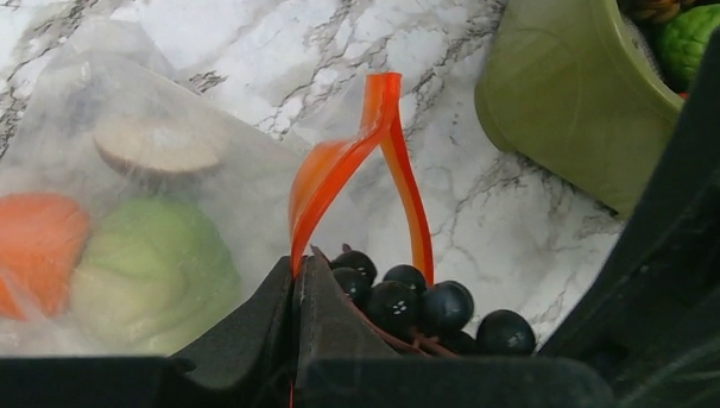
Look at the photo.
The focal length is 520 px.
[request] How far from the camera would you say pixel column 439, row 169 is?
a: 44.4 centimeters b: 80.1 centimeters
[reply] a
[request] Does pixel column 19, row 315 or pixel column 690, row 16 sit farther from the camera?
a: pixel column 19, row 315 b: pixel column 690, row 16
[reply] b
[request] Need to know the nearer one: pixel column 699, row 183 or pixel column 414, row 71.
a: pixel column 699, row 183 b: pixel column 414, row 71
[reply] a
